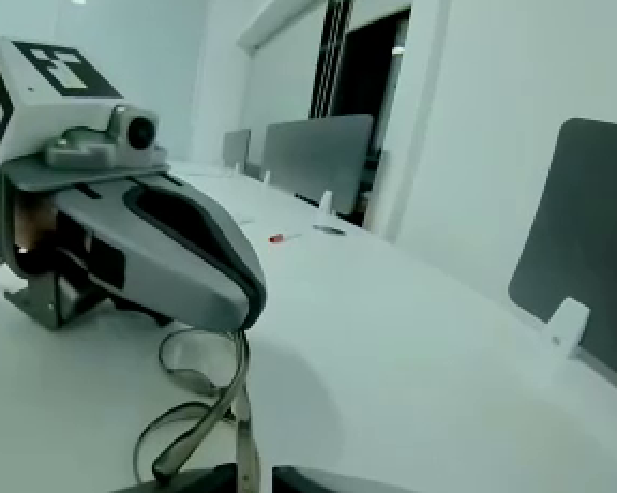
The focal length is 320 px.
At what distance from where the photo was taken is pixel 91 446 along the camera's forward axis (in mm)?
105

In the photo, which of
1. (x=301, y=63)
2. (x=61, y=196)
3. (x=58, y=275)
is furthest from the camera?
(x=301, y=63)

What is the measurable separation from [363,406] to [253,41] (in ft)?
9.158

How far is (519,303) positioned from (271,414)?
0.372m

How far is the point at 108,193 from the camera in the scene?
0.143 m

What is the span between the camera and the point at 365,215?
86.7 centimetres

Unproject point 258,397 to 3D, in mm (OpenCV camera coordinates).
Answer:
(-26, 84, 166)

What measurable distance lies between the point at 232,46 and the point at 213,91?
1.338ft

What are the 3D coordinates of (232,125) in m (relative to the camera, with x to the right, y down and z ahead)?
(-0.615, -1.042, 2.692)

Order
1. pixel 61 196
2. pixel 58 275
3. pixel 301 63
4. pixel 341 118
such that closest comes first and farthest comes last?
pixel 61 196 → pixel 58 275 → pixel 341 118 → pixel 301 63

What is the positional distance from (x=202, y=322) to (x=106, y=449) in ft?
0.242

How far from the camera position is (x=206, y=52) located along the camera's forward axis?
7.990 ft

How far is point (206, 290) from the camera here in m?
0.128

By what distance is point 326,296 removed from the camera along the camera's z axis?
0.331 m

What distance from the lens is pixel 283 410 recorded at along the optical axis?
0.528 feet

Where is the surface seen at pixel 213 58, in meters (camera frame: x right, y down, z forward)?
(-0.716, -1.556, 2.473)

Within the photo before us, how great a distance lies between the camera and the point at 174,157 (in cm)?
257.3

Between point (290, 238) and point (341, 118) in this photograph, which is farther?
point (341, 118)

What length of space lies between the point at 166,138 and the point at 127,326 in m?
2.695

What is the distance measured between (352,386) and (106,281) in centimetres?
15.7

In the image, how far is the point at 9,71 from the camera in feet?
0.343

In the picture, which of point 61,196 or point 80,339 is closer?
point 61,196

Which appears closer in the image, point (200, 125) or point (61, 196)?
point (61, 196)
